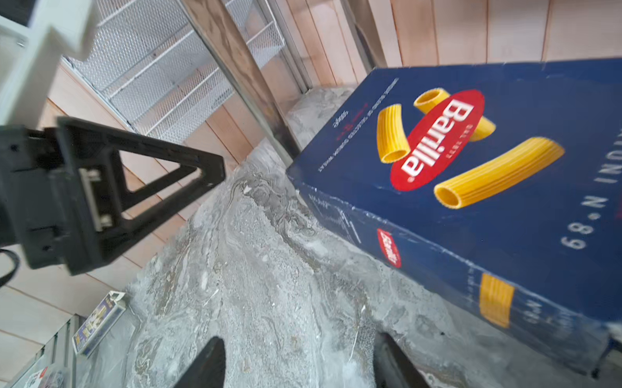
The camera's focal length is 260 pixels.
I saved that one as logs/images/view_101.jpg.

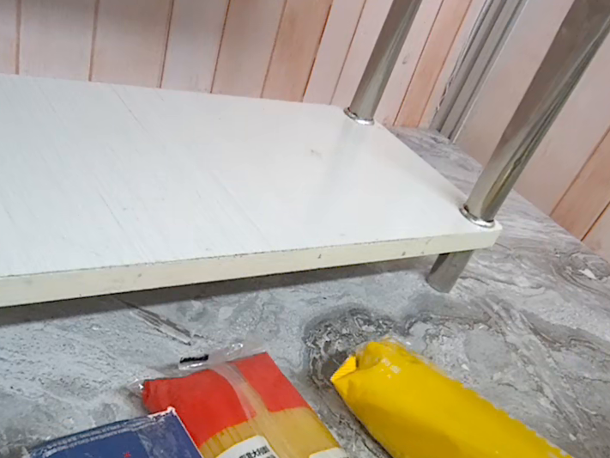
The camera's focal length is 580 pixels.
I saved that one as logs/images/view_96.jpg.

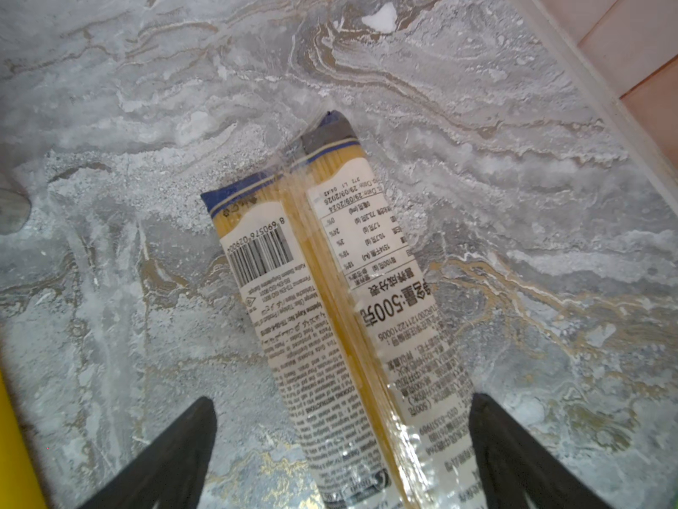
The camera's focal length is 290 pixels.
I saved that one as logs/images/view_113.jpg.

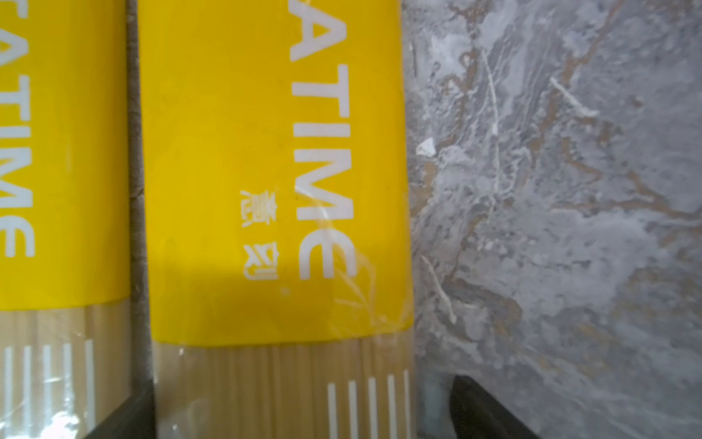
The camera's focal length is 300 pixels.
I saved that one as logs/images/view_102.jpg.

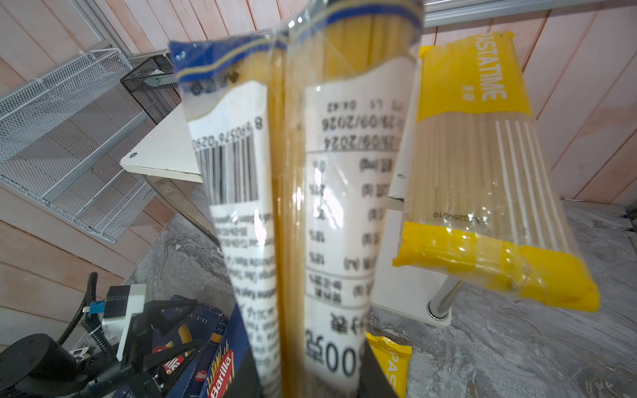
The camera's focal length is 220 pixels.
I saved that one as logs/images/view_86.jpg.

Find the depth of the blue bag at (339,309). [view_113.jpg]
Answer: 133 millimeters
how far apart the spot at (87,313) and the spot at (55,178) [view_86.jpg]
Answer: 440 millimeters
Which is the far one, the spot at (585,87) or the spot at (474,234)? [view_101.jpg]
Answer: The spot at (585,87)
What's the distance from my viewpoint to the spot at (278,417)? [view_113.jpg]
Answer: 151 millimeters
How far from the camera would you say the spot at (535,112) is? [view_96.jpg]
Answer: 449 millimeters
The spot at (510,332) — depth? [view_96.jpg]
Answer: 499 millimeters
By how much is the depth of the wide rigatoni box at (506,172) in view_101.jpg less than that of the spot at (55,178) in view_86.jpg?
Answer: 404 millimeters
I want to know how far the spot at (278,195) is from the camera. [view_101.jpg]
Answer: 450 millimeters
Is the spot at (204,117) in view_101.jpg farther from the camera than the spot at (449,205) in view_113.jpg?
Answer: Yes
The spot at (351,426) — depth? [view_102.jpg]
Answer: 79 millimeters
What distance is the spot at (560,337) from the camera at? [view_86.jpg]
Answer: 358 millimeters
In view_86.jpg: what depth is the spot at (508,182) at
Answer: 136 millimeters
